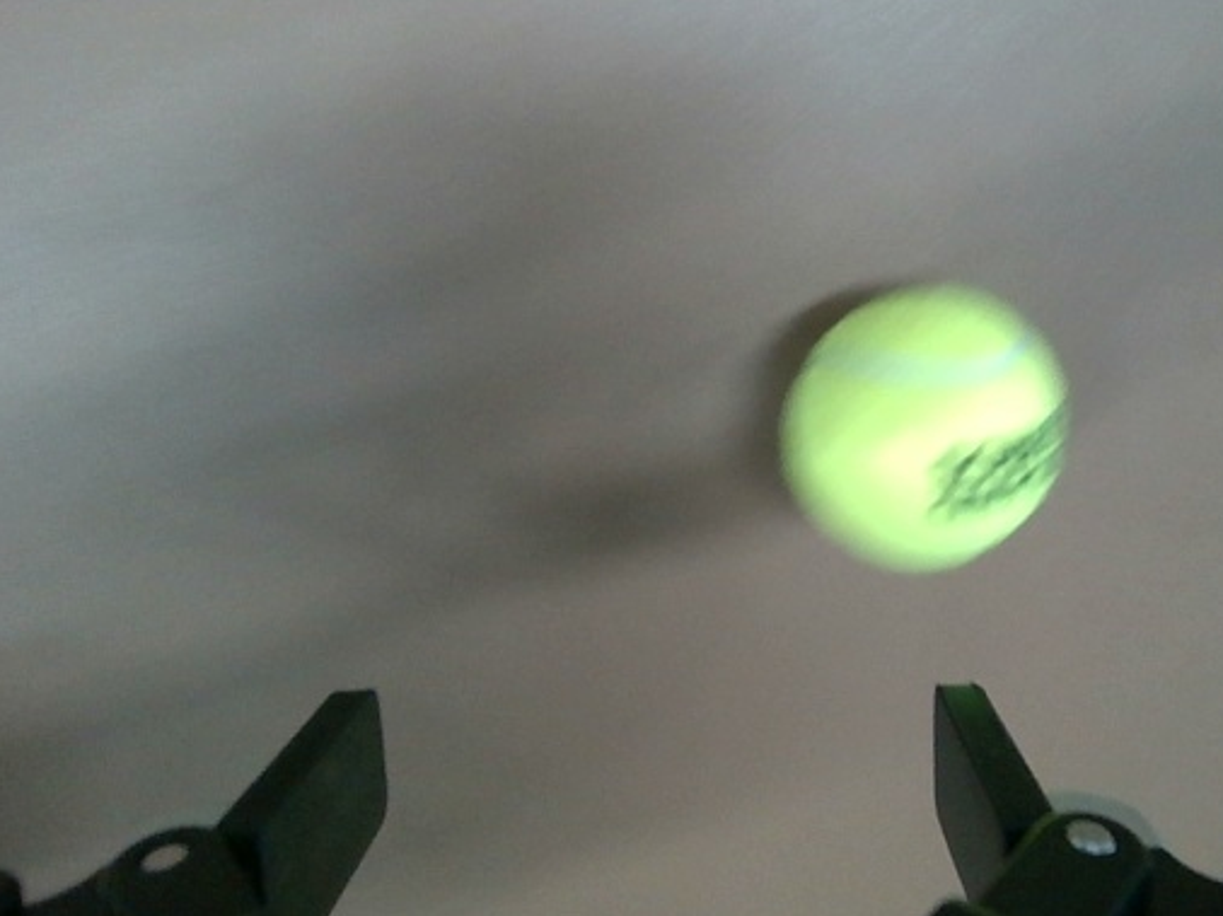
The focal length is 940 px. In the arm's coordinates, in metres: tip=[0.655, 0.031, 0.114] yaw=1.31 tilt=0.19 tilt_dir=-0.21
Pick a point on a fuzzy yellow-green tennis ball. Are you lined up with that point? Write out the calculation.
Fuzzy yellow-green tennis ball: pixel (922, 426)
Spot straight below the gripper: (675, 444)
Offset right in the image ~ 0.058 m
Offset up in the image ~ 0.028 m
Image right, in the arm's axes = (cos(yaw), sin(yaw)) = (cos(1.31), sin(1.31)) = (0.258, 0.966)
Image up, in the arm's axes = (-sin(yaw), cos(yaw)) = (-0.966, 0.258)
Move = offset right * image right + offset up * image up = 0.058 * (0.258, 0.966) + 0.028 * (-0.966, 0.258) = (-0.012, 0.063) m
Target = tip + move = (0.655, 0.031) + (-0.012, 0.063) = (0.643, 0.094) m
Length of the move = sqrt((-0.012)**2 + 0.063**2) = 0.064 m
Lined up (within 0.02 m)? 0.064 >= 0.02, so no
